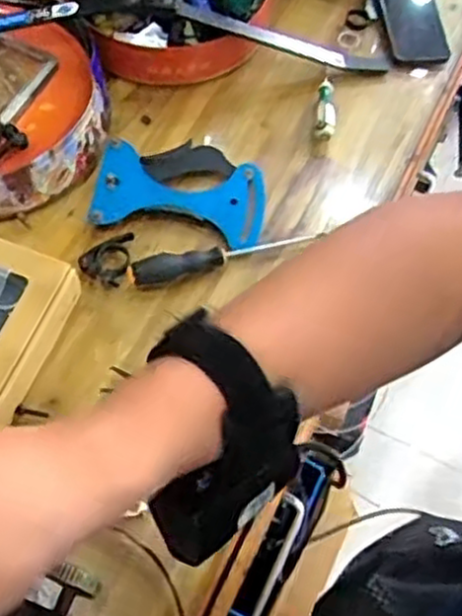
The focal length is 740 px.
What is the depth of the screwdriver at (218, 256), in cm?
81.4
